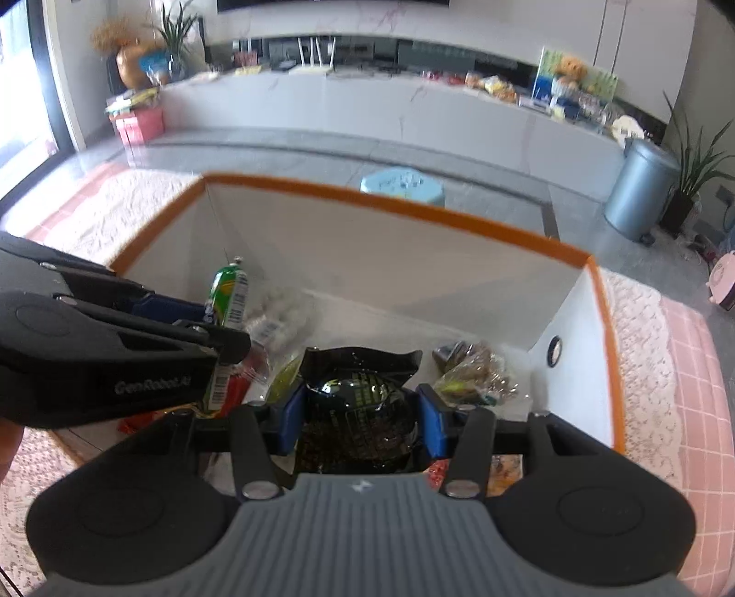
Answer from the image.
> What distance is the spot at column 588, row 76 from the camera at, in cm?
103.1 centimeters
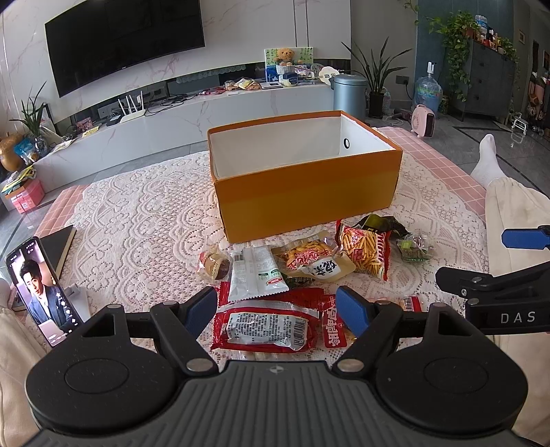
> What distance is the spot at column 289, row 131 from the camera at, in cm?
51.5 centimeters
